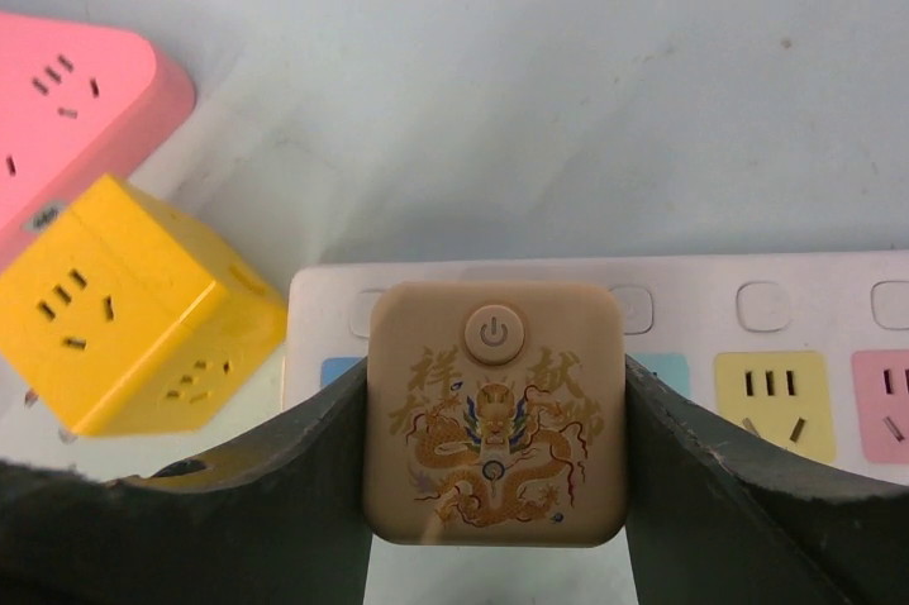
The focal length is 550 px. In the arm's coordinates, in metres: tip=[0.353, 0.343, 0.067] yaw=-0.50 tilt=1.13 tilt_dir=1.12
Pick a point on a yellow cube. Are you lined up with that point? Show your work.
Yellow cube: pixel (131, 317)
Going straight down, the gripper lands at: (497, 368)
Gap right in the picture ≈ -0.105 m
Gap up in the picture ≈ 0.015 m
Picture right, in the arm's axes = (cos(yaw), sin(yaw)) = (cos(-0.50), sin(-0.50)) = (0.878, -0.479)
Picture up, in the arm's axes = (-sin(yaw), cos(yaw)) = (0.479, 0.878)
Move = gap right × picture right + gap up × picture up = -0.105 × (0.878, -0.479) + 0.015 × (0.479, 0.878) = (-0.085, 0.063) m
Target = tip + move = (0.353, 0.343) + (-0.085, 0.063) = (0.268, 0.406) m
Length of the move = √((-0.085)² + 0.063²) = 0.106 m
Lined up (within 0.02 m)? 0.106 ≥ 0.02, so no
